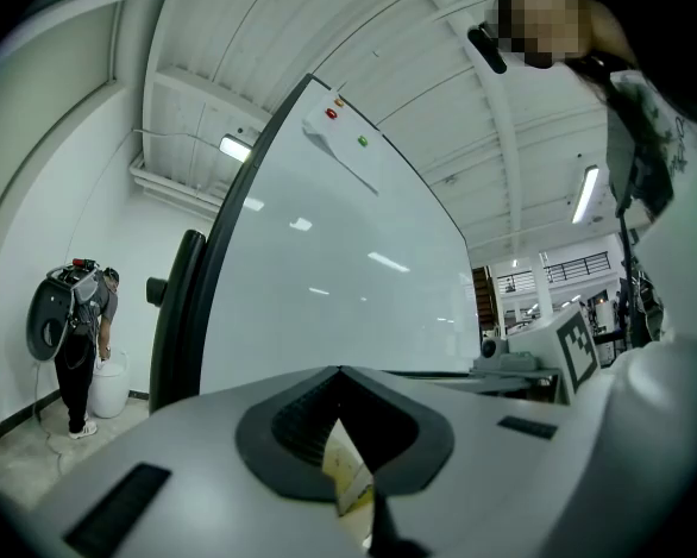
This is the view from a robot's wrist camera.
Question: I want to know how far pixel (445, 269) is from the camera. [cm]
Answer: That's 59.8 cm.

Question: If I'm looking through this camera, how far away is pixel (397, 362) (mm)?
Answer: Approximately 304 mm.

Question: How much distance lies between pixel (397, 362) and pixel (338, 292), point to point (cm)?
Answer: Looks like 18.2 cm.

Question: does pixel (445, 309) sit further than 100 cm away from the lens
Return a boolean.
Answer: False

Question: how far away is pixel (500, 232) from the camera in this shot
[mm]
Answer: 2632 mm, roughly.

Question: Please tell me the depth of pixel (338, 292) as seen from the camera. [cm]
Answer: 23.9 cm, roughly.

